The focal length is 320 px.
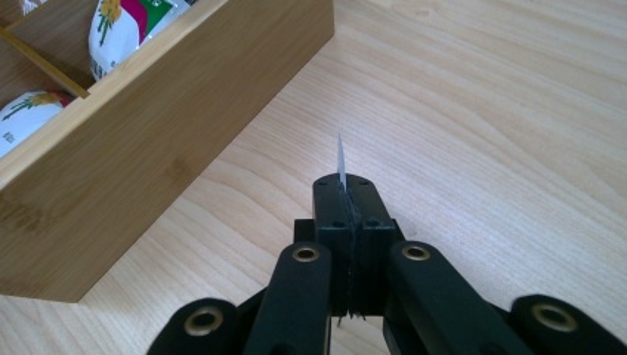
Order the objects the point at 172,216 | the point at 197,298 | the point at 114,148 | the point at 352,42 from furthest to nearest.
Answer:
the point at 352,42 → the point at 172,216 → the point at 197,298 → the point at 114,148

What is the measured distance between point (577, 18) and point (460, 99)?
4.28 inches

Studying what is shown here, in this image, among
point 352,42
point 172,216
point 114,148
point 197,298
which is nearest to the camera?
point 114,148

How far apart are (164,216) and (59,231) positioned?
5.2cm

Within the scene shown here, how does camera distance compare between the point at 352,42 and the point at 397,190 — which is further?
the point at 352,42

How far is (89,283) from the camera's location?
0.164m

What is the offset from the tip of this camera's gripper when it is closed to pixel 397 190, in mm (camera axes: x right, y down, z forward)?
(37, 0, 62)

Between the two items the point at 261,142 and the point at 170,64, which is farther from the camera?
the point at 261,142

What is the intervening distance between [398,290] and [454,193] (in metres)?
0.120

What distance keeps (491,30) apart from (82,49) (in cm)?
25.6

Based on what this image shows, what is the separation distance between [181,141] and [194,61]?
1.63 inches

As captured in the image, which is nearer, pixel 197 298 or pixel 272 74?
pixel 197 298

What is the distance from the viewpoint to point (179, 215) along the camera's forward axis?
181mm

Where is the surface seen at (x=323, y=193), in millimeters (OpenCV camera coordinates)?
(3, 5, 101)

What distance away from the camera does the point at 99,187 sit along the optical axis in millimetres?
140

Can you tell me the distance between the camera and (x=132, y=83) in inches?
5.05

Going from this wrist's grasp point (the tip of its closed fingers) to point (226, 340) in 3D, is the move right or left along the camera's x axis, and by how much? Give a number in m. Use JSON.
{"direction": "left", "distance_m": 0.022}

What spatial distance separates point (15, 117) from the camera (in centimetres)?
14.6

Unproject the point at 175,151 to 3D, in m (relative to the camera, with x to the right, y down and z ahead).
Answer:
(-0.071, -0.013, 0.166)

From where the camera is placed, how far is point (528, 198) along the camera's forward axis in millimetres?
164

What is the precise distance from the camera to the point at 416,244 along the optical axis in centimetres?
7.4

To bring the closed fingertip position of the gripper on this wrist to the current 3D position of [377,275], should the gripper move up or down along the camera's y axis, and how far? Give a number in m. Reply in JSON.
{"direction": "down", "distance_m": 0.018}

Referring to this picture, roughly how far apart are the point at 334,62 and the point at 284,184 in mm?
96

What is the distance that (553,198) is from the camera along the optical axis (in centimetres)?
16.3

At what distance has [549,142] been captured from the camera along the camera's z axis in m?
0.177

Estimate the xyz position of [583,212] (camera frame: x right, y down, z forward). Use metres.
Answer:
(0.134, 0.017, 0.158)

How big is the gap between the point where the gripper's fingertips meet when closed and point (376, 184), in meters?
0.070
